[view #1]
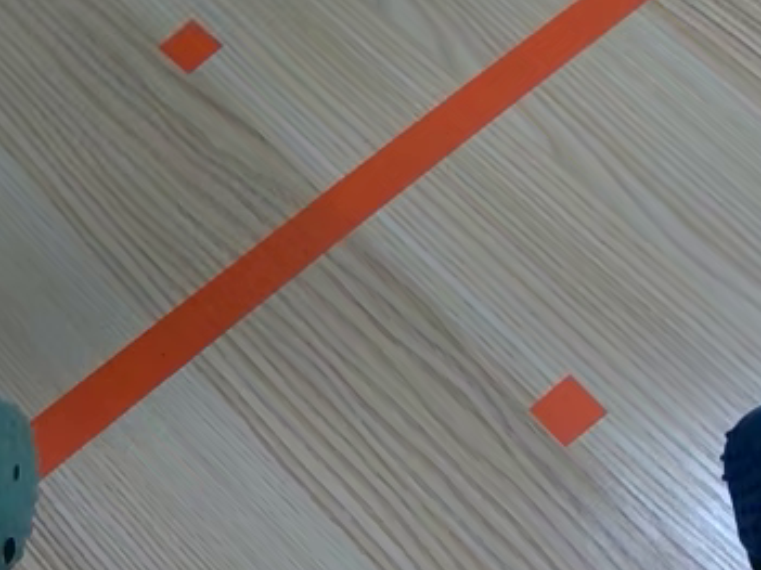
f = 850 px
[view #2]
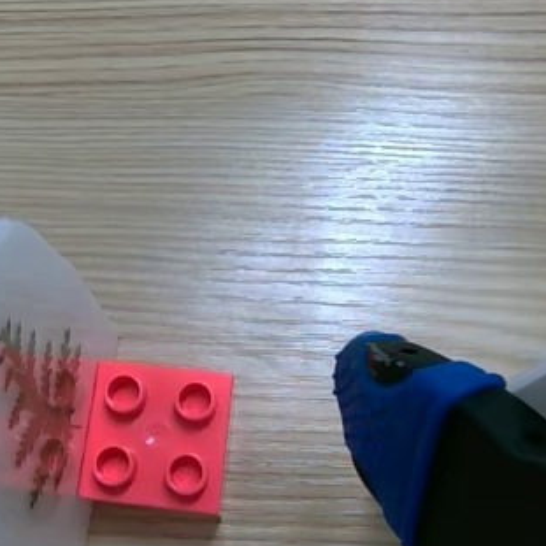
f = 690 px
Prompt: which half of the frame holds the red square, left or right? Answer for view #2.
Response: Left

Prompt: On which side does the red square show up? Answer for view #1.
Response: Right

